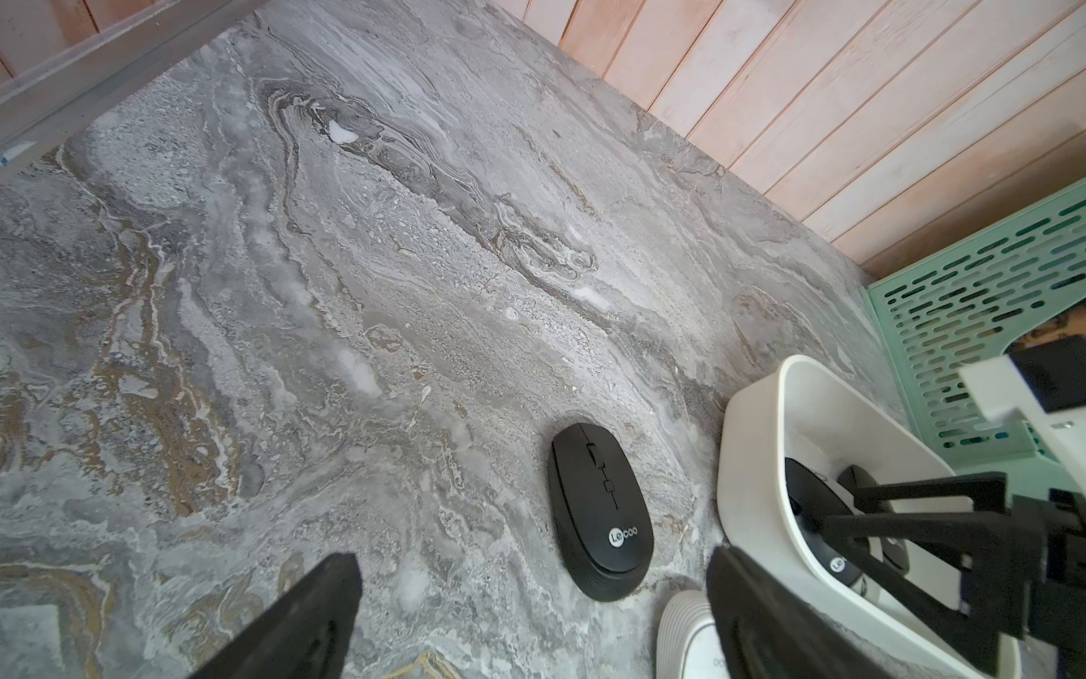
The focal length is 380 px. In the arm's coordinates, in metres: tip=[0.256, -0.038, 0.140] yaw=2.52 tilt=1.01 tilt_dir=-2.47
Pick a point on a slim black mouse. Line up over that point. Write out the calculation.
Slim black mouse: at (597, 501)
Where the gripper would land: (434, 562)
Offset right in the image ≈ 0.085 m
Offset up in the image ≈ 0.029 m
Image right, in the arm's axes = (cos(yaw), sin(yaw)) = (cos(2.52), sin(2.52)) = (-0.813, 0.582)
Image up, in the arm's axes = (-sin(yaw), cos(yaw)) = (-0.582, -0.813)
Move = offset right · image right + offset up · image up = 0.085 · (-0.813, 0.582) + 0.029 · (-0.582, -0.813) = (-0.086, 0.026) m
Goal = tip + move = (0.256, -0.038) + (-0.086, 0.026) = (0.170, -0.012) m
Length of the move = √((-0.086)² + 0.026²) = 0.090 m
Lined up to begin with (within 0.02 m)? 0.090 ≥ 0.02, so no
